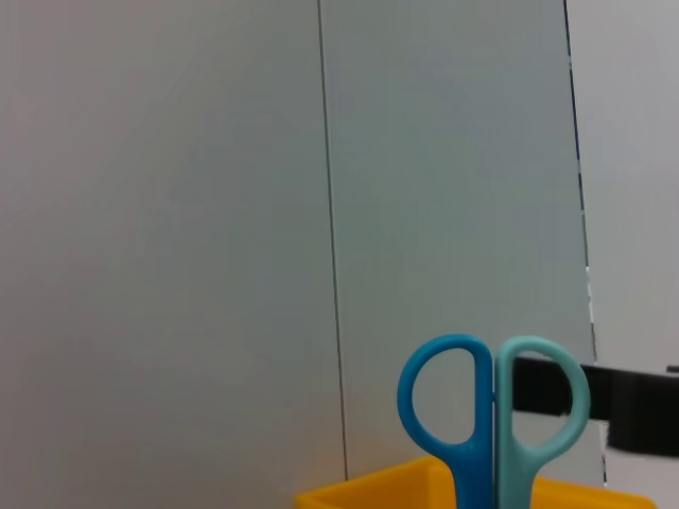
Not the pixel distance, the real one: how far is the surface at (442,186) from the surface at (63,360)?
365mm
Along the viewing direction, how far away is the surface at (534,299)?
680mm
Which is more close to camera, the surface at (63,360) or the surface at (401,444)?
The surface at (63,360)
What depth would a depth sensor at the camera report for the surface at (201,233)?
424mm
